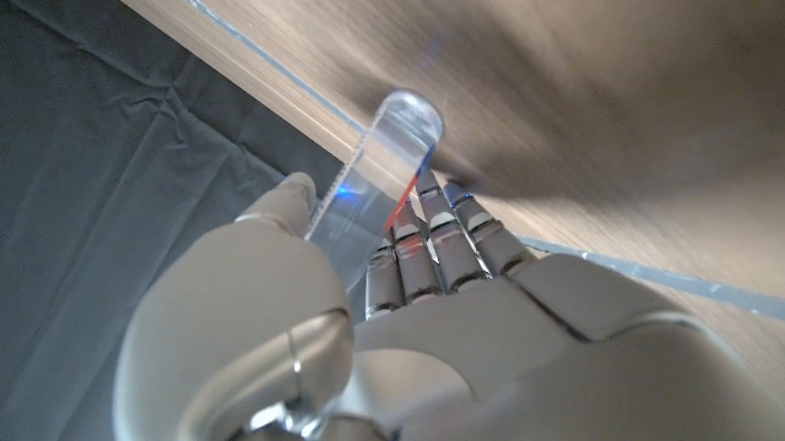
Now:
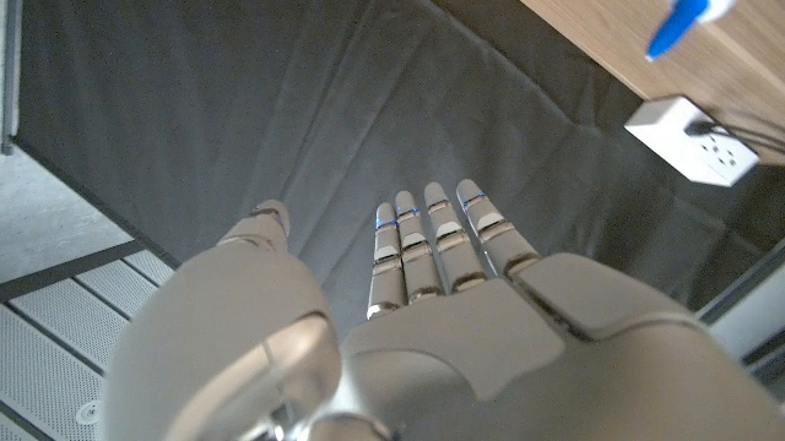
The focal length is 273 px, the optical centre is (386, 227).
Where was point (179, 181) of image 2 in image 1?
out of view
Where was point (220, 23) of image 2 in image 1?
out of view
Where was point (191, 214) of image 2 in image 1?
out of view
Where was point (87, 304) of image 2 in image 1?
out of view
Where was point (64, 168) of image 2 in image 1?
out of view
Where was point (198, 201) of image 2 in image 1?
out of view
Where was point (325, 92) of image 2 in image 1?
[91, 226]
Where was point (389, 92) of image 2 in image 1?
[183, 225]
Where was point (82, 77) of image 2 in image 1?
out of view
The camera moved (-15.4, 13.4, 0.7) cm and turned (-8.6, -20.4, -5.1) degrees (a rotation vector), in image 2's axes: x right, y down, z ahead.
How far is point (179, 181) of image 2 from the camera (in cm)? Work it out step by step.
Match in image 1: out of view, so can't triangulate
Depth by eye ≈ 65.5 cm
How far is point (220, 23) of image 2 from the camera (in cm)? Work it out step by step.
Match in image 1: out of view, so can't triangulate
Depth by eye ≈ 53.8 cm
